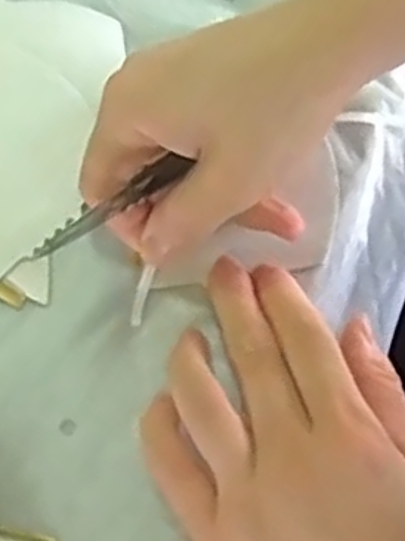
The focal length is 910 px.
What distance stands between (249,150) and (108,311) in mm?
90

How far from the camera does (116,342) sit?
350 millimetres

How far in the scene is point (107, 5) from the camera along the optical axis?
37.9 centimetres

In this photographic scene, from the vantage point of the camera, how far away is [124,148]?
0.316m

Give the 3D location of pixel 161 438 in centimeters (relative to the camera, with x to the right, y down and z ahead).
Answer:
(-1.4, 5.8, 31.8)

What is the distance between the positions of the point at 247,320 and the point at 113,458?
7.2cm

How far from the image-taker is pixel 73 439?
339mm

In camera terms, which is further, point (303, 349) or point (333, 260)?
point (333, 260)

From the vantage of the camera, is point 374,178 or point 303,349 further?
point 374,178

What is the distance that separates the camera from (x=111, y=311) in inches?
13.87

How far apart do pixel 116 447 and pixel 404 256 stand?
13.9cm

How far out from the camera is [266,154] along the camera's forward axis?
1.002ft

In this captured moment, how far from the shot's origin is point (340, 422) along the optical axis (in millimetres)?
306

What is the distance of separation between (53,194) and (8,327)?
0.054 meters

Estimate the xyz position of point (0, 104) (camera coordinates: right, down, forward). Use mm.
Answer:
(-80, -66, 361)

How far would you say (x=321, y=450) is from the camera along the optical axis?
0.306m

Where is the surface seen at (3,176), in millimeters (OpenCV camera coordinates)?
(-78, -37, 355)

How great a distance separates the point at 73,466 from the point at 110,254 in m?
0.081

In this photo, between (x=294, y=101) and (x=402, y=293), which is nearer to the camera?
(x=294, y=101)

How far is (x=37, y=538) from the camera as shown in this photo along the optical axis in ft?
1.078

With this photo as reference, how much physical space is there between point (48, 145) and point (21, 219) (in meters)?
0.031
